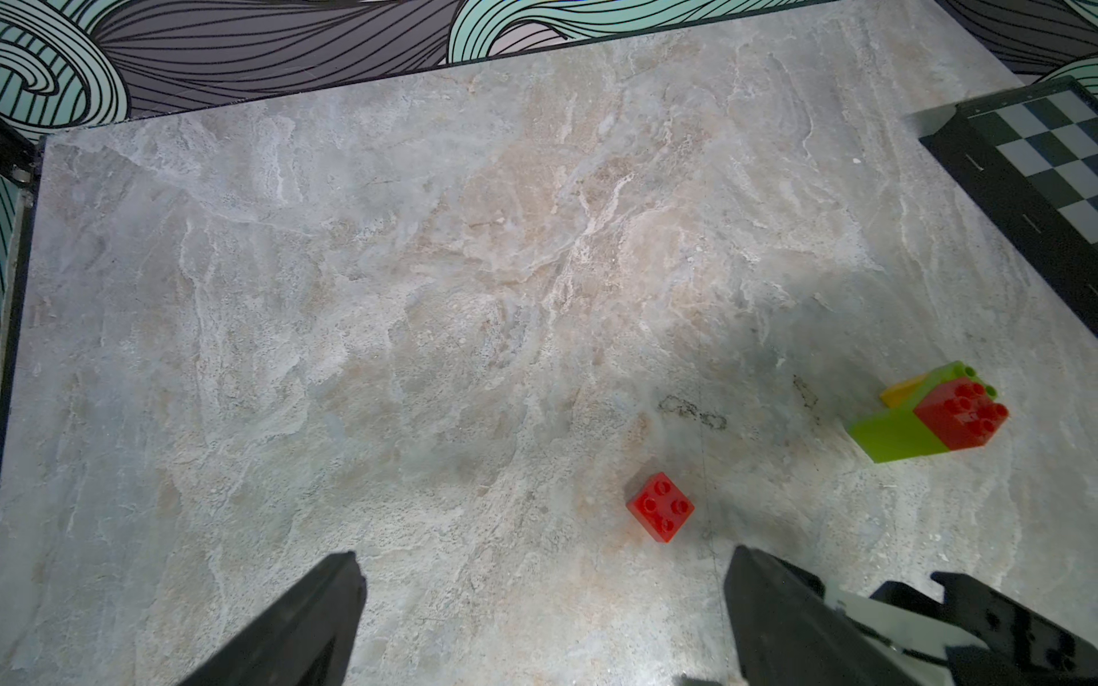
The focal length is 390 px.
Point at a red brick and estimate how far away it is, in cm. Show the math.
Pixel: (661, 507)
Opposite edges: (643, 526), (679, 489)
Apparent span = sqrt((679 - 643)**2 + (526 - 489)**2) = 52 px
Real span ~ 3.5 cm
Distance = focal length * real span / apparent span = 390 * 3.5 / 52 = 26.2 cm
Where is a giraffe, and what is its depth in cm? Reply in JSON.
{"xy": [927, 415], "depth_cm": 25.7}
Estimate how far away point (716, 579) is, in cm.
27.0
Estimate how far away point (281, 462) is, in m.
0.283
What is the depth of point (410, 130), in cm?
40.8
